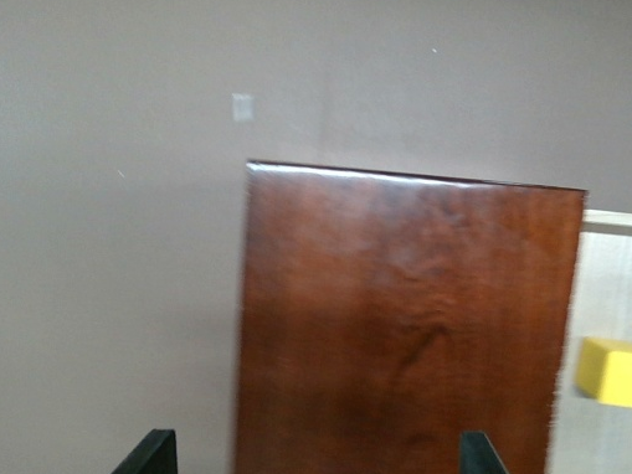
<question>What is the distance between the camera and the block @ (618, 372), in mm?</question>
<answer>Roughly 396 mm</answer>
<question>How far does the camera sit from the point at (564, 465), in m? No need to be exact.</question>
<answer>Roughly 0.45 m</answer>
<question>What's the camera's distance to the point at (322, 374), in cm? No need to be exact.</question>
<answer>Roughly 37 cm</answer>
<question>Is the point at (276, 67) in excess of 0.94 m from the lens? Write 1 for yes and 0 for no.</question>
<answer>0</answer>
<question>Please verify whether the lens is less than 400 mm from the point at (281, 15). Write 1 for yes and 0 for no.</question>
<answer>0</answer>
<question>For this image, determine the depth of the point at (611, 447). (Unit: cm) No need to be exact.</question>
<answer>Roughly 45 cm</answer>
